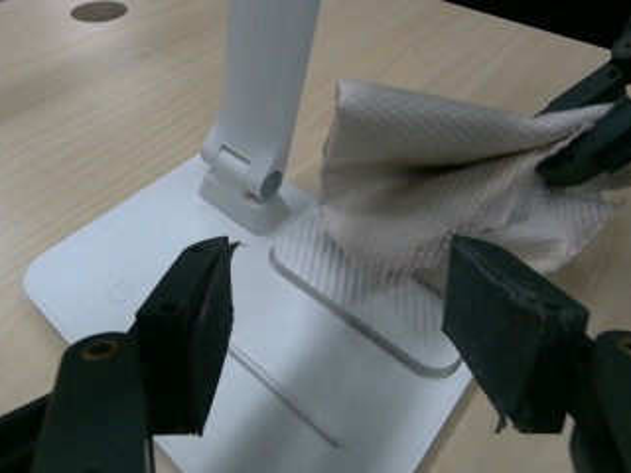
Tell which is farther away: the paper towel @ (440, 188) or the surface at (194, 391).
the paper towel @ (440, 188)
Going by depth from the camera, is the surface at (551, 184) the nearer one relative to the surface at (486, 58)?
yes
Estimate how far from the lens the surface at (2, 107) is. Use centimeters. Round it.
~28 cm
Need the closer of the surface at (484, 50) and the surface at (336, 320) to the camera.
the surface at (336, 320)
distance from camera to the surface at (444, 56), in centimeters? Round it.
~37 cm
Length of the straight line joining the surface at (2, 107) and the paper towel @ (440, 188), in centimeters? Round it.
~29 cm
